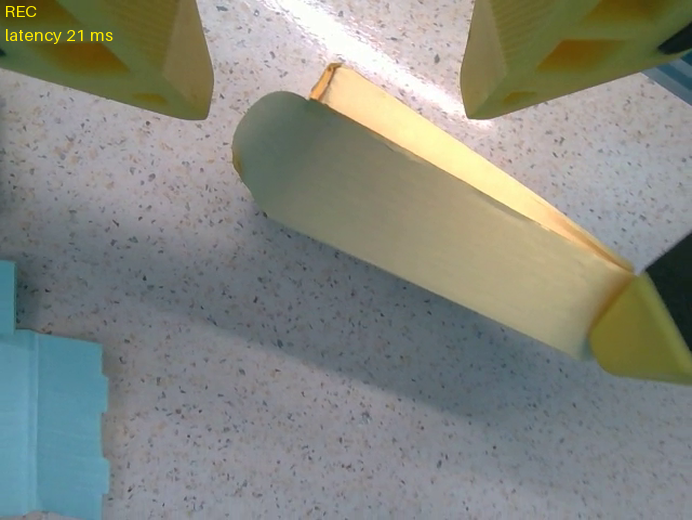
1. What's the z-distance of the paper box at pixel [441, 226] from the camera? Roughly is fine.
Somewhere near 14 centimetres.
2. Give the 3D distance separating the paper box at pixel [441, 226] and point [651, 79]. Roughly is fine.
The distance is about 26 centimetres.
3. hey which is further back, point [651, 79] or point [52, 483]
Point [651, 79] sits farther back.
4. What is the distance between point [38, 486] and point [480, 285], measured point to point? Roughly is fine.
Around 25 centimetres.
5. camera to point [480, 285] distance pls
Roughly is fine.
Around 15 centimetres.
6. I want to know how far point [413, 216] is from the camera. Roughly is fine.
About 13 centimetres.
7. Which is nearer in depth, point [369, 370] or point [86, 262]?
That's point [86, 262].
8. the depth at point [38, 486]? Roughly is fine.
It's roughly 22 centimetres from the lens.
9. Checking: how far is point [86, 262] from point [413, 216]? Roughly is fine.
Approximately 18 centimetres.
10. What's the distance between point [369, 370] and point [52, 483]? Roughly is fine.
About 18 centimetres.
